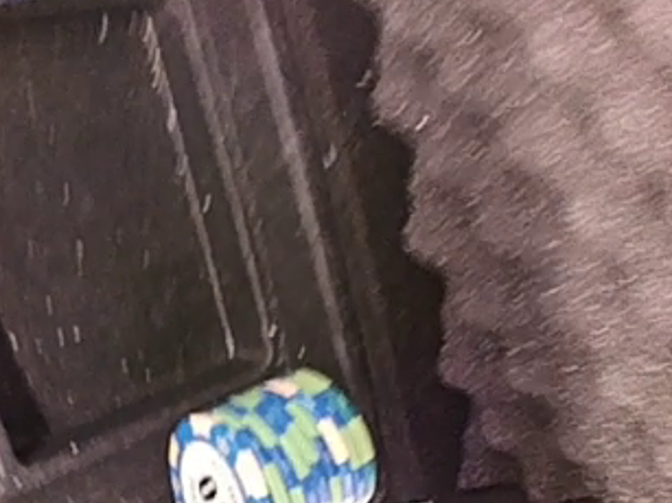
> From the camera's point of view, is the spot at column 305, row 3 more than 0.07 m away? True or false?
True
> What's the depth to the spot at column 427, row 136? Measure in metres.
0.163 m
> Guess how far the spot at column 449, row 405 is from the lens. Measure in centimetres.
17.7 cm
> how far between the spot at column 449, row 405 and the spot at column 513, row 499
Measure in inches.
1.1 in
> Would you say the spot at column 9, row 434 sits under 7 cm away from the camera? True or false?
False
